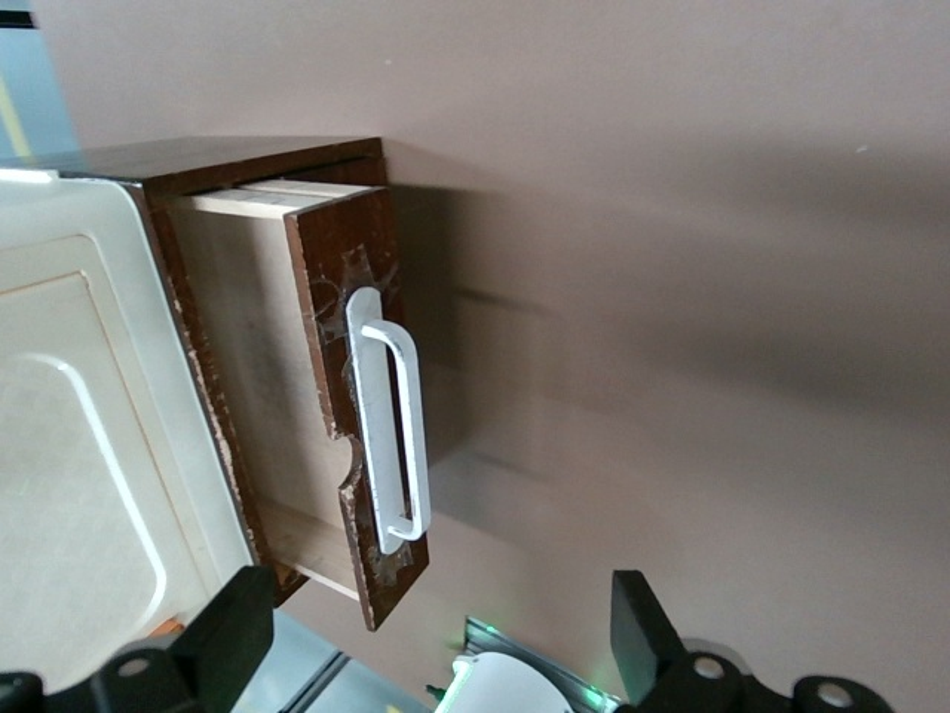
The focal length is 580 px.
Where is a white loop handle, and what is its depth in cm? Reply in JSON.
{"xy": [391, 424], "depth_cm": 39.9}
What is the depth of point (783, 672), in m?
0.499
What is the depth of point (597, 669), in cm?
63.7
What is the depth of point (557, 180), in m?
0.412
